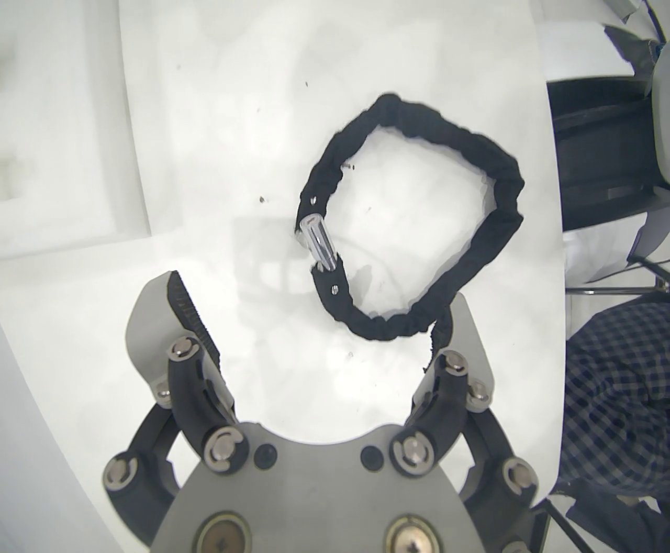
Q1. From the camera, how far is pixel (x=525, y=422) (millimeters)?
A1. Around 284 millimeters.

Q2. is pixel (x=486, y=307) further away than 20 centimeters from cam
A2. yes

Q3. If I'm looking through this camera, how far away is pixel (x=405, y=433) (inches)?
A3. Somewhere near 2.4 inches.

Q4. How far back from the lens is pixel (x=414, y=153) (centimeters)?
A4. Around 22.5 centimeters.

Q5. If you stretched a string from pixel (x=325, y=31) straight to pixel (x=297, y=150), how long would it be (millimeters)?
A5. Best guess: 103 millimeters.

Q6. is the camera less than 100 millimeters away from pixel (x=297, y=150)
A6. no

